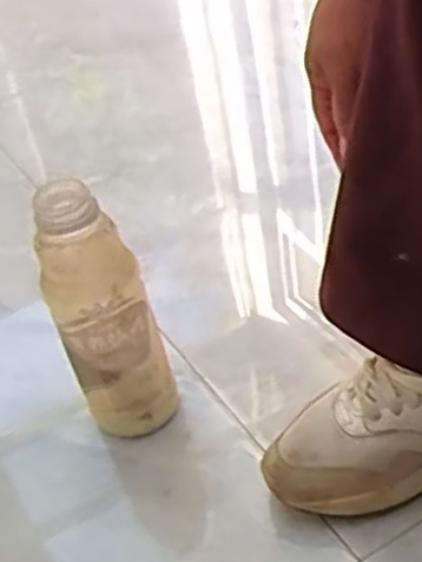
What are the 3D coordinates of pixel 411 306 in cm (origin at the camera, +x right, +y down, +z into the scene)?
(11.7, 1.5, 48.9)

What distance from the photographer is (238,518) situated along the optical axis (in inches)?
22.33

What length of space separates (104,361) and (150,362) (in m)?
0.04

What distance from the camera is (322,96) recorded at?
0.56 metres

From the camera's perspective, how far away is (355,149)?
493 mm

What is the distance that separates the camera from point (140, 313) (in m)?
0.59

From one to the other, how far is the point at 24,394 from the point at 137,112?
0.72 m

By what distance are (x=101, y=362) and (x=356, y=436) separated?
18.3cm

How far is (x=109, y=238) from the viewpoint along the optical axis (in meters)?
0.55

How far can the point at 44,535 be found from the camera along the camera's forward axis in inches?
22.92

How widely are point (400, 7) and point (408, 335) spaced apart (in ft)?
0.58

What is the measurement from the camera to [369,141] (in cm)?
48.6

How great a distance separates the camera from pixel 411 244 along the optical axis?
0.48m

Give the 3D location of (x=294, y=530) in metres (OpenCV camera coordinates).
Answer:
(0.055, 0.167, 0.547)

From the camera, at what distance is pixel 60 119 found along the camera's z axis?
46.10 inches

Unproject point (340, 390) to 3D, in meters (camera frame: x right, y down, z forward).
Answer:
(0.087, 0.074, 0.565)

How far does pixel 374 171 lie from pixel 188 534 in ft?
0.88
